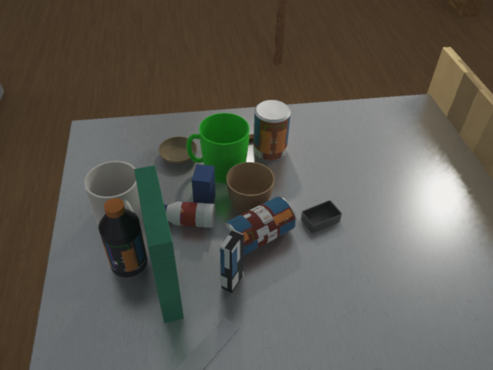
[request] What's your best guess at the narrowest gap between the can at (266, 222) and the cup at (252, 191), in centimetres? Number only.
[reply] 0.7
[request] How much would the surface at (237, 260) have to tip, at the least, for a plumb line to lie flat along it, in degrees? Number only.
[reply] 0
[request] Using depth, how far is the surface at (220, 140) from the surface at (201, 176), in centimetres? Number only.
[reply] 16.0
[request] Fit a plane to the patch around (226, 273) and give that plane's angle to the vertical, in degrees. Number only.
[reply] 0
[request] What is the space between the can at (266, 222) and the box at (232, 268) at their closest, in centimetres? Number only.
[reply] 2.0
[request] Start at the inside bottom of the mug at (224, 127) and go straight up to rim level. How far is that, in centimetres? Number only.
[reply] 10.3
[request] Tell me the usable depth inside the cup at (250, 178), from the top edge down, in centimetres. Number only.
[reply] 6.1
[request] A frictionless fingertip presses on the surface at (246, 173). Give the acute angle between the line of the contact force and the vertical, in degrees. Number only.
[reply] 81
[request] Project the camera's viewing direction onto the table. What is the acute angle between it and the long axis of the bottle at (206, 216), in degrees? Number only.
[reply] 87
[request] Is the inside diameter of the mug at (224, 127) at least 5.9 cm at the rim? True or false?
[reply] True
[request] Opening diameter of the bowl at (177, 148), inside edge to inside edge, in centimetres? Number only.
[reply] 7.7
